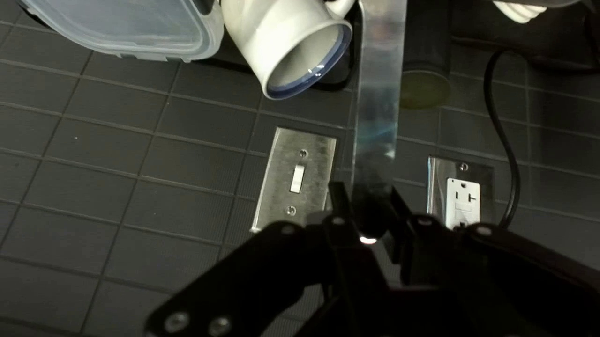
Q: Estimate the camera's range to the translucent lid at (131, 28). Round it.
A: 0.25 m or so.
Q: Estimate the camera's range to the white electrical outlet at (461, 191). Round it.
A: 0.35 m or so.
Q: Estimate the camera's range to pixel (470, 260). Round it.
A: 0.10 m or so.
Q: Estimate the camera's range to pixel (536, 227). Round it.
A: 0.35 m or so.
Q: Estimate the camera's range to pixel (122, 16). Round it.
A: 0.24 m or so.
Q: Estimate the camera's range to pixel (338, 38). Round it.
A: 0.30 m or so.
